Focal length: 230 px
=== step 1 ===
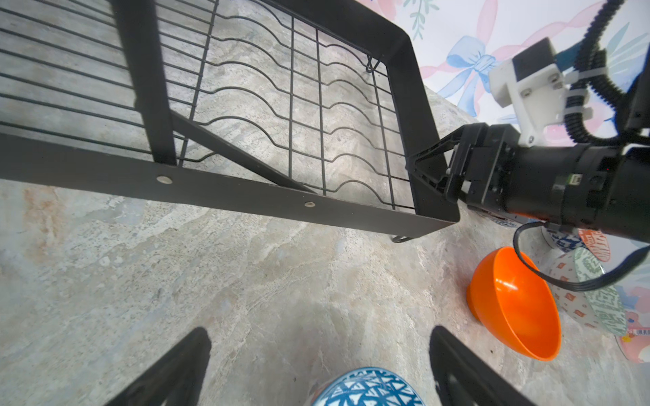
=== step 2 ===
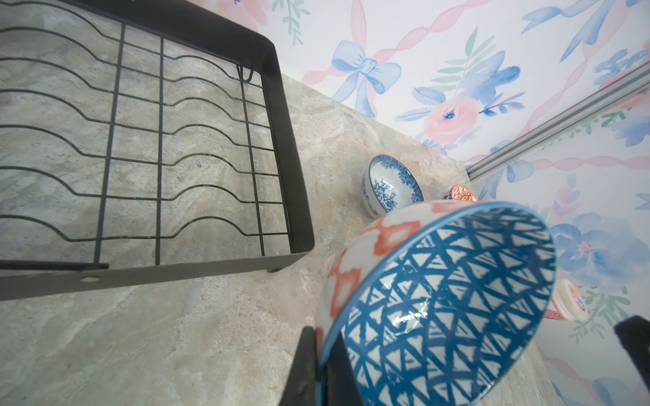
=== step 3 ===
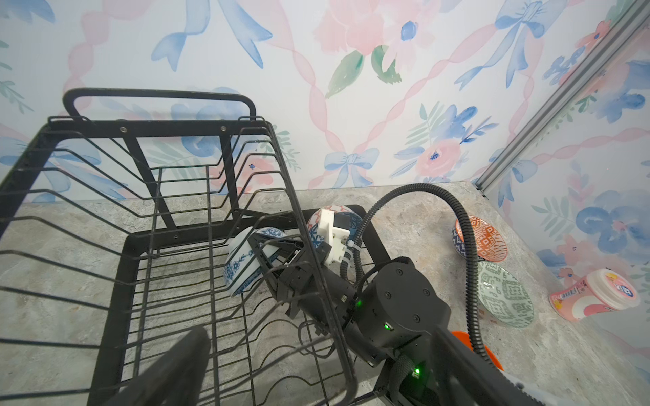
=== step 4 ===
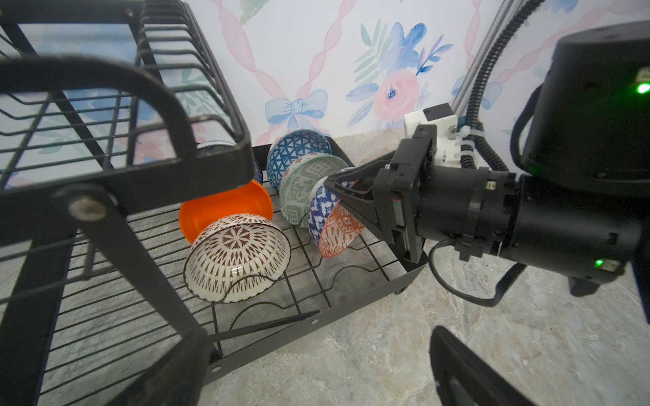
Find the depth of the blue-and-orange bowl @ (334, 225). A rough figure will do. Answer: 26 cm
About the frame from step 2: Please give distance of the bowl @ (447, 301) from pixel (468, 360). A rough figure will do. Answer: 3 cm
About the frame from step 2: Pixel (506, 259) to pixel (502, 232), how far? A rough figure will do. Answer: 2 cm
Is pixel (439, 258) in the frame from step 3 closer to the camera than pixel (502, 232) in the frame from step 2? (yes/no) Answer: no
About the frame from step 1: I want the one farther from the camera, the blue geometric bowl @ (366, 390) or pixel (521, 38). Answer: pixel (521, 38)
